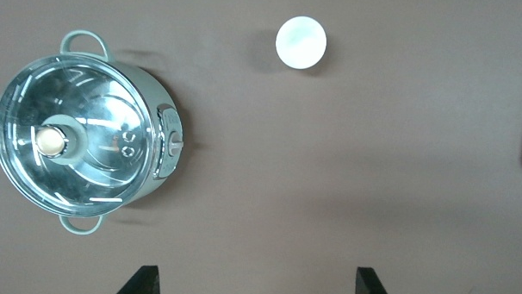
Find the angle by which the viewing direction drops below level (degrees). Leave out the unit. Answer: 83
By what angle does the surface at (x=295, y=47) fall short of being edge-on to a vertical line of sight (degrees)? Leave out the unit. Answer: 81
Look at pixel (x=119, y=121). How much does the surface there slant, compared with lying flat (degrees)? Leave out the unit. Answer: 5
